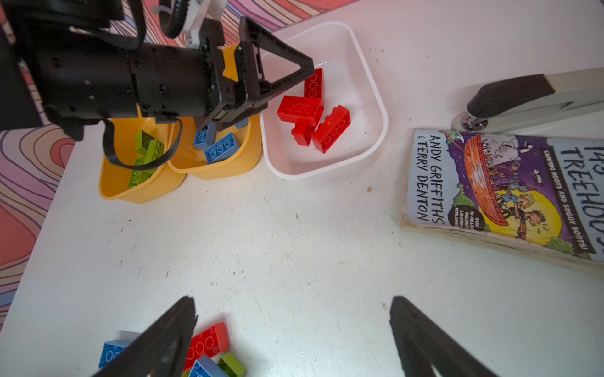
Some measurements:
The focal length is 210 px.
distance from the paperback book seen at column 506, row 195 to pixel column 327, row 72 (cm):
30.6
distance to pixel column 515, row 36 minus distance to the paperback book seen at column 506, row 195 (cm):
7.9
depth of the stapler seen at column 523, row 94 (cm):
22.0
